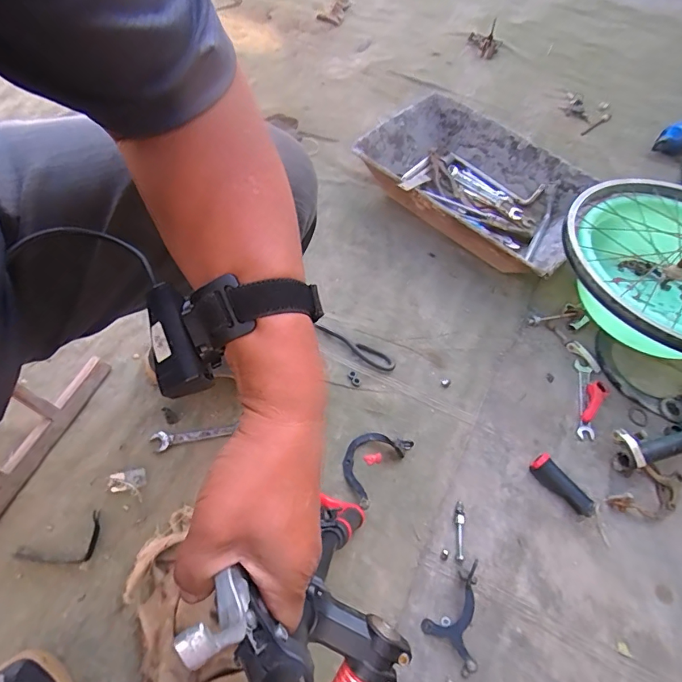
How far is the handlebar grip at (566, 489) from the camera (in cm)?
69.0
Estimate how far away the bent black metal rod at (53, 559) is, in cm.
61.6
